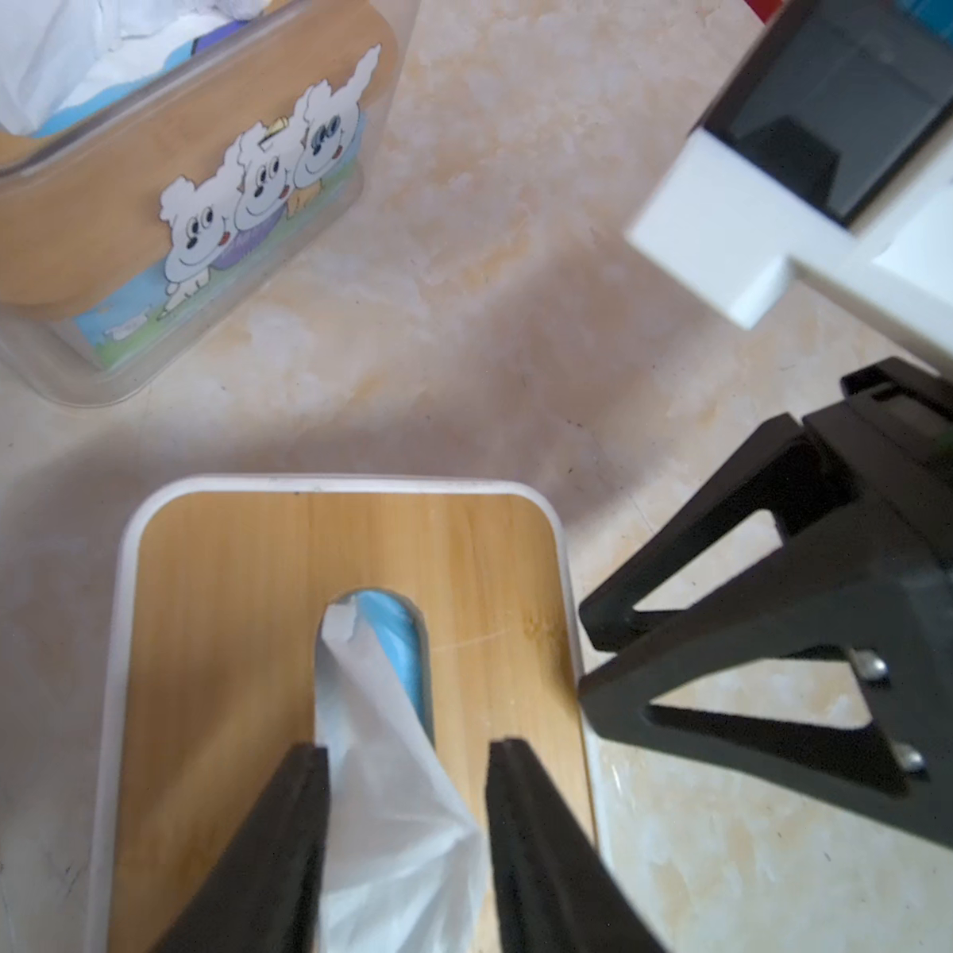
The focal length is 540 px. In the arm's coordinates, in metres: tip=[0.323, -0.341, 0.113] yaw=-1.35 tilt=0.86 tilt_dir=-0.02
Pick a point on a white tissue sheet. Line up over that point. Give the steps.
White tissue sheet: pixel (429, 898)
Spot straight below the gripper: (325, 731)
Gap right in the picture ≈ 0.014 m
Gap up in the picture ≈ -0.027 m
Picture right, in the arm's axes = (cos(yaw), sin(yaw)) = (cos(-1.35), sin(-1.35)) = (0.219, -0.976)
Picture up, in the arm's axes = (-sin(yaw), cos(yaw)) = (0.976, 0.219)
Move = gap right × picture right + gap up × picture up = 0.014 × (0.219, -0.976) + (-0.027) × (0.976, 0.219) = (-0.023, -0.020) m
Target = tip + move = (0.323, -0.341) + (-0.023, -0.020) = (0.300, -0.361) m
Length of the move = √((-0.023)² + (-0.020)²) = 0.030 m
Lined up before moving (within 0.02 m)? 0.030 ≥ 0.02, so no
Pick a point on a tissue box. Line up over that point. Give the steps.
Tissue box: pixel (95, 236)
Spot straight below the gripper: (325, 731)
Gap right in the picture ≈ -0.078 m
Gap up in the picture ≈ 0.121 m
Picture right, in the arm's axes = (cos(yaw), sin(yaw)) = (cos(-1.35), sin(-1.35)) = (0.219, -0.976)
Picture up, in the arm's axes = (-sin(yaw), cos(yaw)) = (0.976, 0.219)
Move = gap right × picture right + gap up × picture up = -0.078 × (0.219, -0.976) + 0.121 × (0.976, 0.219) = (0.101, 0.103) m
Target = tip + move = (0.323, -0.341) + (0.101, 0.103) = (0.424, -0.238) m
Length of the move = √(0.101² + 0.103²) = 0.144 m
Lined up before moving (within 0.02 m)? 0.144 ≥ 0.02, so no
